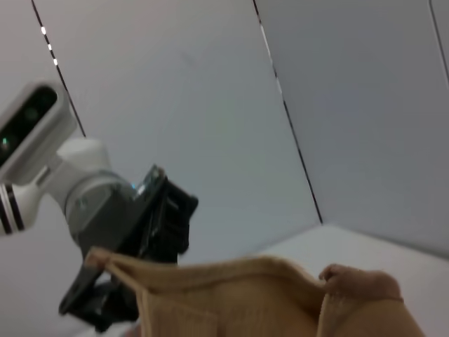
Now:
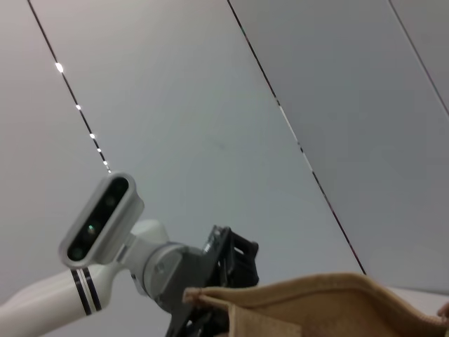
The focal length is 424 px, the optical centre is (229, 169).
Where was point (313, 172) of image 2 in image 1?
[284, 101]
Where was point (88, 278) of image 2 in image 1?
[10, 194]
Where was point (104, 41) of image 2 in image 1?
out of view
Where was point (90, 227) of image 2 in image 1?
[4, 140]
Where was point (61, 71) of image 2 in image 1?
out of view
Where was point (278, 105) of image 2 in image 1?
[259, 23]
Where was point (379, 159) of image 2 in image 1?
[357, 100]
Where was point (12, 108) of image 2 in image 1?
out of view
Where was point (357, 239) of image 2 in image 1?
[317, 178]
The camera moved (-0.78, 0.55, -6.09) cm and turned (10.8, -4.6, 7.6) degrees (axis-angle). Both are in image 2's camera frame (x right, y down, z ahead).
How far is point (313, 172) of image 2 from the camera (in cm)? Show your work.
Match in image 1: (284, 101)
Lens distortion: small
Corrected for the turn = (284, 101) rotated by (-10.8, 4.6, -7.6) degrees = (314, 172)
Shift in x = 314 - 313 = 1 px, too small to triangulate
Depth ≈ 97.7 cm
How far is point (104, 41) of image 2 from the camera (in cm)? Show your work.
Match in image 1: out of view, so can't triangulate
Depth ≈ 89.9 cm
